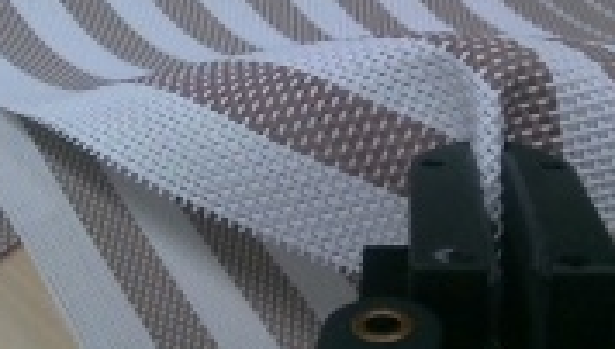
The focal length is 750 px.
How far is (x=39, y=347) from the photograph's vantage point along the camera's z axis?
0.611ft

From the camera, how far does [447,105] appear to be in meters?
0.125

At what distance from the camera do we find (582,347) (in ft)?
0.234

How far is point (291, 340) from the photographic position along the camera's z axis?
0.569 ft

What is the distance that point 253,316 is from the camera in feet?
0.573

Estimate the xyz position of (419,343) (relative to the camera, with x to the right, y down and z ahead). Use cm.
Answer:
(1.0, 1.5, 6.7)

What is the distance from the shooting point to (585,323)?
2.78 inches

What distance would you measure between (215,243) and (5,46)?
9.2 centimetres

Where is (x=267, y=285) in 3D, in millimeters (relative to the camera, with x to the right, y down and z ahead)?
(-8, 26, 179)

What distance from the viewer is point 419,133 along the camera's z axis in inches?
4.95

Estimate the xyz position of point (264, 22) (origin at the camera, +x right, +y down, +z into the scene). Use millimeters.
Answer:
(-12, -47, 233)

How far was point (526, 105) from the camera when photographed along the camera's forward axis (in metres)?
0.121

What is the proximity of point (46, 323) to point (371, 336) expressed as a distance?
0.453 feet

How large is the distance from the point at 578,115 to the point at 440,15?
126 millimetres

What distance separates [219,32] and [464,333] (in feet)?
0.565

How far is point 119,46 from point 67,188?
0.060 metres

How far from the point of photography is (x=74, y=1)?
9.28 inches

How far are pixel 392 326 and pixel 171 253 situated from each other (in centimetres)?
11.4
